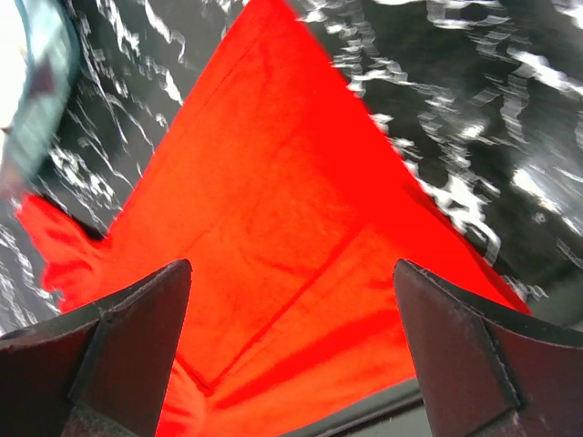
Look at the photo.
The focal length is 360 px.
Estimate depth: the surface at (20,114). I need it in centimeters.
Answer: Approx. 39.8 cm
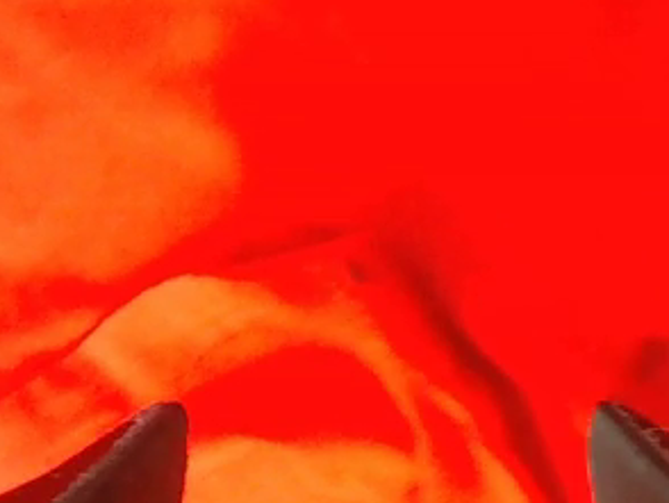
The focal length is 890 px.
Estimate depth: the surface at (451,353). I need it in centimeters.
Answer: Approx. 17.1 cm
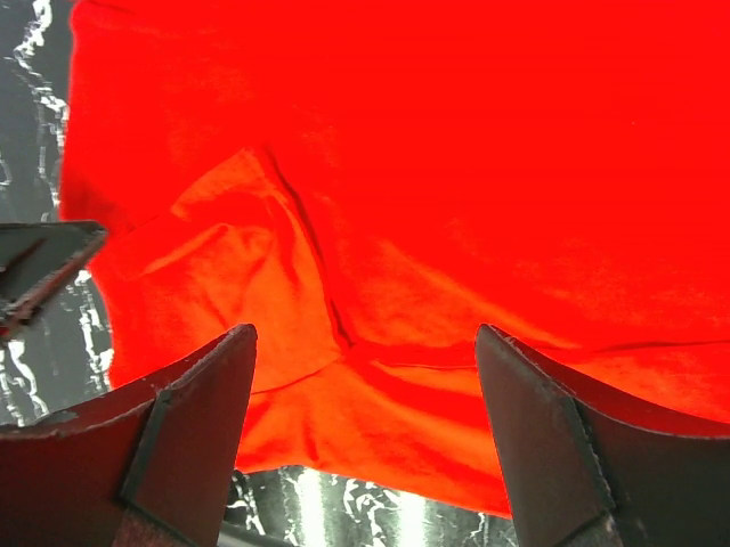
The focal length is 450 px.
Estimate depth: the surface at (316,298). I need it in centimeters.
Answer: Approx. 29.8 cm
